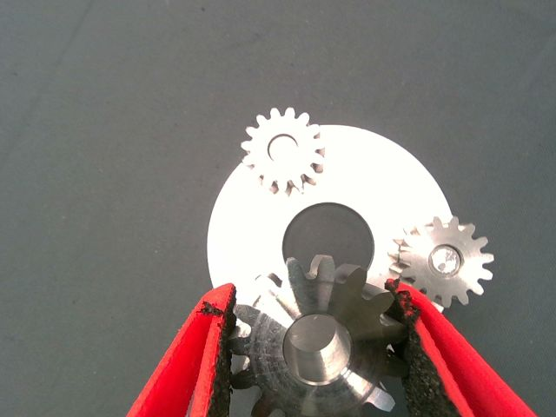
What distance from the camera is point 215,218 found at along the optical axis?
0.195 metres

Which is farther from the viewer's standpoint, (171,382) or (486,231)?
(486,231)

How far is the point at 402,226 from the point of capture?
0.603 feet

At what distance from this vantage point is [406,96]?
0.198 meters

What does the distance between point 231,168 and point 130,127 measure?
0.071m

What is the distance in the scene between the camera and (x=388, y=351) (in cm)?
8.2

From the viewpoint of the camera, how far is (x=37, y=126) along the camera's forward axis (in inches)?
8.28

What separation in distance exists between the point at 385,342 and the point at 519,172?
16.6 cm

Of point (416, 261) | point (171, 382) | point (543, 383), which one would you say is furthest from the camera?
point (543, 383)

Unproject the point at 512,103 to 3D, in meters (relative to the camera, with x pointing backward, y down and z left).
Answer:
(-0.193, -0.059, -0.134)

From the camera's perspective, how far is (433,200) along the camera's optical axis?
0.184 m

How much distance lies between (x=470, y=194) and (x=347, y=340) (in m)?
0.151

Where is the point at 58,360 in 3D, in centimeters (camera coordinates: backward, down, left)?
(-19.1, 9.0, 13.0)

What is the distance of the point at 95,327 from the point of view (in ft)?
0.635

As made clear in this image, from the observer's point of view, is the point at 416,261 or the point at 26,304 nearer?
the point at 416,261

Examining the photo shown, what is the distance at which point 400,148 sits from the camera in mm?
188

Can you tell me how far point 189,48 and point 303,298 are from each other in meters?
0.194

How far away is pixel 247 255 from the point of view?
0.191 m

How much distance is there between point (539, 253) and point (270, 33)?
0.206 meters

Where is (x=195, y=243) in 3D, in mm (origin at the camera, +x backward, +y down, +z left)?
(-198, 24, 52)

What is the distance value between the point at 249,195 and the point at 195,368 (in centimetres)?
12.8

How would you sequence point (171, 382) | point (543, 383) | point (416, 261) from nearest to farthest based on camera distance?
point (171, 382) → point (416, 261) → point (543, 383)

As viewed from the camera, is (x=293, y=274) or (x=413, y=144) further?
(x=413, y=144)
